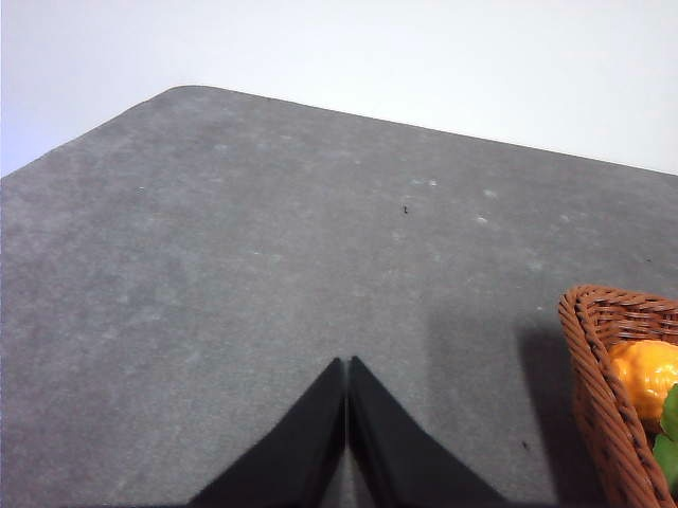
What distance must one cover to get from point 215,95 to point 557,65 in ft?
1.599

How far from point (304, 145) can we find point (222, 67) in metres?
0.223

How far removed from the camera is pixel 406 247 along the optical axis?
428 mm

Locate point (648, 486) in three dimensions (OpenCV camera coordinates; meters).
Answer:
(0.108, 0.085, 0.176)

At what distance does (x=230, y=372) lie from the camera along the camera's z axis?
10.91 inches

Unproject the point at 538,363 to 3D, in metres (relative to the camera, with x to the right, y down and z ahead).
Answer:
(0.125, 0.074, 0.326)

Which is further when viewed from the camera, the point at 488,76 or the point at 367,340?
the point at 488,76

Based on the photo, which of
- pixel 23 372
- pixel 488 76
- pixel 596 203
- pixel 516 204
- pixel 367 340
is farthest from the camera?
pixel 488 76

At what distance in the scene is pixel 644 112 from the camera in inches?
27.20

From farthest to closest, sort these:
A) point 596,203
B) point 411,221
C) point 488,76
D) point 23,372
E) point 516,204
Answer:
point 488,76 → point 596,203 → point 516,204 → point 411,221 → point 23,372

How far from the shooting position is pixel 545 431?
278mm

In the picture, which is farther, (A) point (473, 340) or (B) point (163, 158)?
(B) point (163, 158)

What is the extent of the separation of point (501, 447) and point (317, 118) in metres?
0.547

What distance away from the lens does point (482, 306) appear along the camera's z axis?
370mm

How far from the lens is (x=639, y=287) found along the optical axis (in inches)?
16.98

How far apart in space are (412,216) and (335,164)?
0.435 ft

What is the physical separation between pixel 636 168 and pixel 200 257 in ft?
2.188

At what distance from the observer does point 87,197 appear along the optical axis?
0.411 metres

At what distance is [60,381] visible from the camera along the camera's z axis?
0.833 feet

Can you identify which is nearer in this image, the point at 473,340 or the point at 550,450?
the point at 550,450

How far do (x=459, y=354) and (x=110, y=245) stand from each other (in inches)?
10.40

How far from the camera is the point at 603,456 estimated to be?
238 mm

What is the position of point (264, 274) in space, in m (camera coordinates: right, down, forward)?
(-0.066, 0.016, 0.360)
